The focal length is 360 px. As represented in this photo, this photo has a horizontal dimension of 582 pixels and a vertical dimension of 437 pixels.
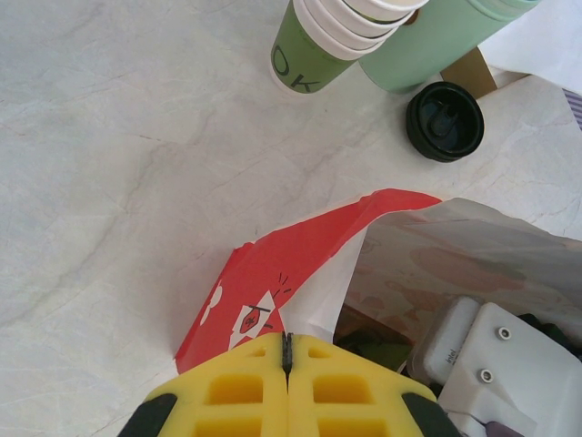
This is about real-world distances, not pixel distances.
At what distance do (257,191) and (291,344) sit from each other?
0.882ft

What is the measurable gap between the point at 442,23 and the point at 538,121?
300 mm

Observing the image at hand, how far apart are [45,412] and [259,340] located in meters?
0.27

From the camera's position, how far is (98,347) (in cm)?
27.9

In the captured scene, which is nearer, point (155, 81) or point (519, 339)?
point (519, 339)

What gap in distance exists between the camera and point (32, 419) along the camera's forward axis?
0.26 metres

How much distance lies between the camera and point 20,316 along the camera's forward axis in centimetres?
26.4

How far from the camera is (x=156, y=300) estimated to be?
0.980 feet

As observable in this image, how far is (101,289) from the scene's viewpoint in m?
0.28

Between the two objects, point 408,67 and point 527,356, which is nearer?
point 527,356

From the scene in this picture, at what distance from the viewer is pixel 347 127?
0.39 meters

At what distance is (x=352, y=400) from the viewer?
72mm

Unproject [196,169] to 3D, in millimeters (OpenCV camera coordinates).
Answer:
(-81, -45, 326)

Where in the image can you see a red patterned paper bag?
(300, 264)

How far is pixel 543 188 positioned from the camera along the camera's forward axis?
493 mm

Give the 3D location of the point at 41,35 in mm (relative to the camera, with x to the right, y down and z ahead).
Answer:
(-204, -153, 294)

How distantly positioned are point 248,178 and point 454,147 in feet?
0.80

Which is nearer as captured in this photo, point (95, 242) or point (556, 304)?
point (556, 304)
